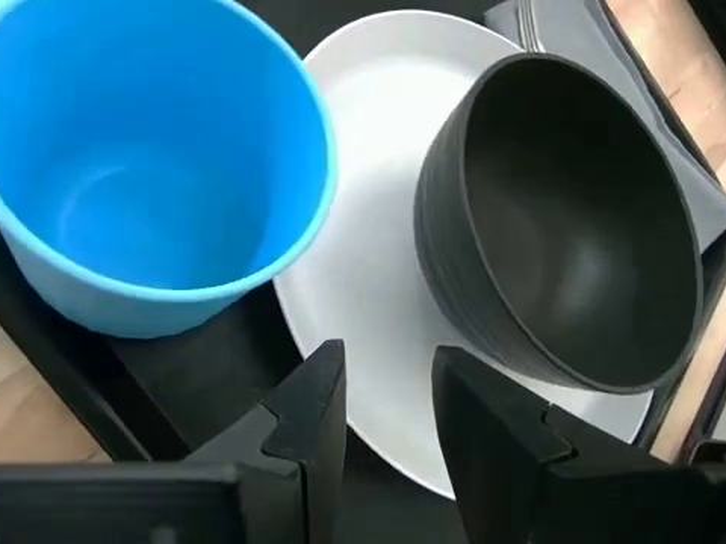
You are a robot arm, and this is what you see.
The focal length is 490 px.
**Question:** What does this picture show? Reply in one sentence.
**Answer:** It shows a robot gripper's view of a blue container, a dark bowl-like container and a white plate in a dark tray.

**Question:** How far do you reckon the cup at [138, 166] is from the surface at [654, 423]?
**Answer:** 30.3 cm

**Question:** closer to camera: the surface at [654, 423] or the surface at [561, 67]?
**Answer:** the surface at [561, 67]

**Question:** I want to know how far the cup at [138, 166] is from the camera.
**Answer:** 18.3 cm

**Question:** Which of the surface at [158, 269] or the surface at [2, 302] is the shorter distance from the camera?
**Answer:** the surface at [2, 302]

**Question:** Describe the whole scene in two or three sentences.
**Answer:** A white plate sits in a dark tray with a dark grey bowl or cup tilted on top of it and a bright blue cup-like container beside it. A grey cloth and part of a metal utensil are at the upper right, and light wood shows around the tray. Two dark gripper fingers reach in from the bottom of the view.

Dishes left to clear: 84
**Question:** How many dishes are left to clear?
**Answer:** 84 dishes

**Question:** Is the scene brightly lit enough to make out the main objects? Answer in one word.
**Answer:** Yes

